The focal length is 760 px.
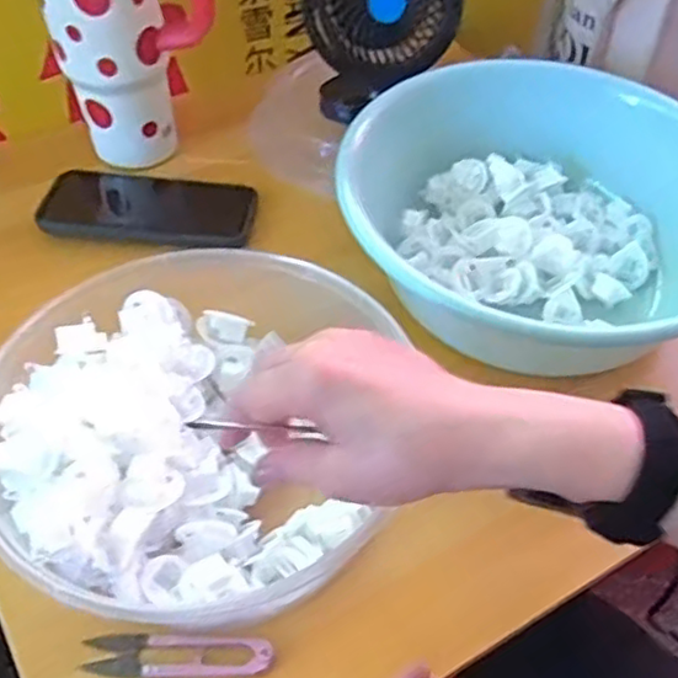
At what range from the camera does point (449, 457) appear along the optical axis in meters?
0.297

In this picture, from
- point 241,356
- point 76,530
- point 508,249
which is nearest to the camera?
point 76,530

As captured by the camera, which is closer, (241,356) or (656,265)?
(241,356)

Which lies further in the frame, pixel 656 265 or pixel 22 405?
pixel 656 265

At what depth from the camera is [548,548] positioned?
1.382ft

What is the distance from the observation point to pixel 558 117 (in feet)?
2.056

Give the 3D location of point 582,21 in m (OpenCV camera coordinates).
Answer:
(0.224, -0.288, 0.705)

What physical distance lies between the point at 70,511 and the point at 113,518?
0.021 metres

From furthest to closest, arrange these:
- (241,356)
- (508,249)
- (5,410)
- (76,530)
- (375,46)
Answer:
(375,46), (508,249), (241,356), (5,410), (76,530)

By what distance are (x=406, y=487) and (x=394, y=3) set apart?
1.438 ft

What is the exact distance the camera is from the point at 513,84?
621 mm

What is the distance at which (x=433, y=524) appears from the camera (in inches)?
17.50

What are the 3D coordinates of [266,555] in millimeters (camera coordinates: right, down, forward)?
(-41, 124, 428)

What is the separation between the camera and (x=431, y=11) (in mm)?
639

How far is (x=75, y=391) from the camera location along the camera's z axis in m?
0.431

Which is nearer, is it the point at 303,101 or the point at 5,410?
the point at 5,410

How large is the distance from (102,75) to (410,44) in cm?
24.4

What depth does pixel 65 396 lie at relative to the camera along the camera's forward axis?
0.429 m

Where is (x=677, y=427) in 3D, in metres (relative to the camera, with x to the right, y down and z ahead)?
(0.143, 0.037, 0.307)

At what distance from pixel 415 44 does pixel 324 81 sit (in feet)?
0.276

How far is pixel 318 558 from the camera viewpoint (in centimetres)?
42.0

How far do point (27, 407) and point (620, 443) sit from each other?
30.9 centimetres

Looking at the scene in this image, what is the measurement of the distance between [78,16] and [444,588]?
1.568 ft
